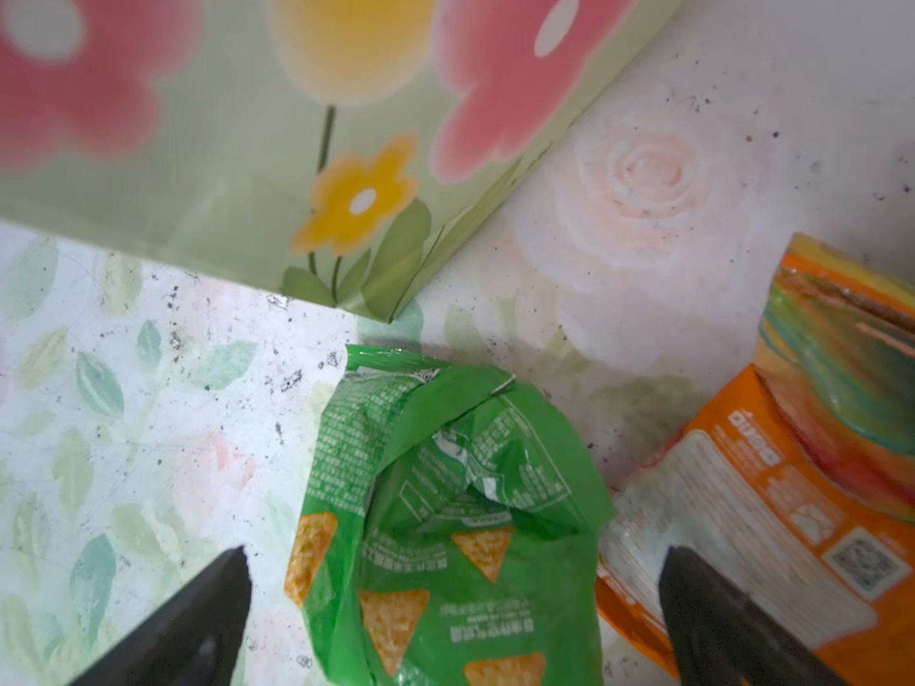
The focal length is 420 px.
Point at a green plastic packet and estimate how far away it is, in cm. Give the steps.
Location: (456, 511)
Edges: (301, 512), (598, 533)
Size in pixels = √((598 − 301)² + (533 − 512)²) = 298 px
Real size ≈ 9.0 cm
Depth = focal length × real size / size in pixels = 420 × 9.0 / 298 = 12.7 cm
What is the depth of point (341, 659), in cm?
11.3
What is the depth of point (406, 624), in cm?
10.7
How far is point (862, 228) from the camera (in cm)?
16.5
